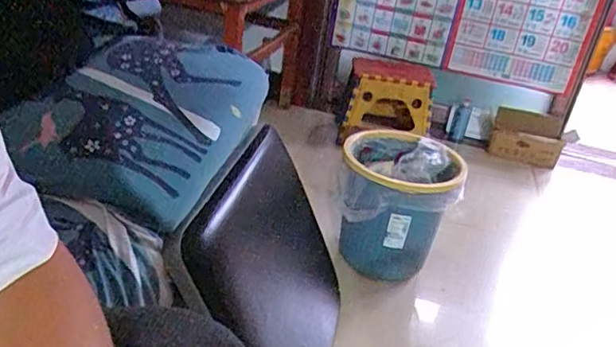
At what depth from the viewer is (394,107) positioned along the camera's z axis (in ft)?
6.720

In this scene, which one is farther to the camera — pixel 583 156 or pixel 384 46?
pixel 384 46

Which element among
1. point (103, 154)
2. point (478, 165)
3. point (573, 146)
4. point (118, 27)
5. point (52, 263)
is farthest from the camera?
point (478, 165)

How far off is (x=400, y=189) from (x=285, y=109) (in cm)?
116.2

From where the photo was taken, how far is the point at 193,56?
86.9 cm

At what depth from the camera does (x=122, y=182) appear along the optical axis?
0.687m

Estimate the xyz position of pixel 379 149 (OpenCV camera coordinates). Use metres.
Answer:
(0.174, -0.059, 1.355)

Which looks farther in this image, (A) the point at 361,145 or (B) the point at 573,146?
(B) the point at 573,146

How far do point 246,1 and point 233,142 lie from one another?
85.0 cm

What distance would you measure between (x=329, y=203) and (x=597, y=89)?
64.45 inches

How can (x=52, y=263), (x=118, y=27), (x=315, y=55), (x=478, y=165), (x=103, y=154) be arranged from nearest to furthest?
(x=52, y=263), (x=103, y=154), (x=118, y=27), (x=478, y=165), (x=315, y=55)

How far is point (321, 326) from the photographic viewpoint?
101.5cm

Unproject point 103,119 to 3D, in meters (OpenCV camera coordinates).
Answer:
(-0.266, -0.070, 0.719)

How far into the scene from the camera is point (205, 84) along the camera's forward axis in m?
0.812

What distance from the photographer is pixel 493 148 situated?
205.3 centimetres

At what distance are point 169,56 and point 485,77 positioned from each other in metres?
1.450

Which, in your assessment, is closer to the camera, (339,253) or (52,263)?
(52,263)

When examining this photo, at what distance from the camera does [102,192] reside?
2.243 ft

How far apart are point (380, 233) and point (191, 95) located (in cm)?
58.8

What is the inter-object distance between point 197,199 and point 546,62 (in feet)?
4.930

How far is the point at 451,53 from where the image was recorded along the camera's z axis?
2.267 meters

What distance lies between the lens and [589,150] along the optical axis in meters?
1.942

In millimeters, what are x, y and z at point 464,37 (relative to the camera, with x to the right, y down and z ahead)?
(595, -519, 2107)
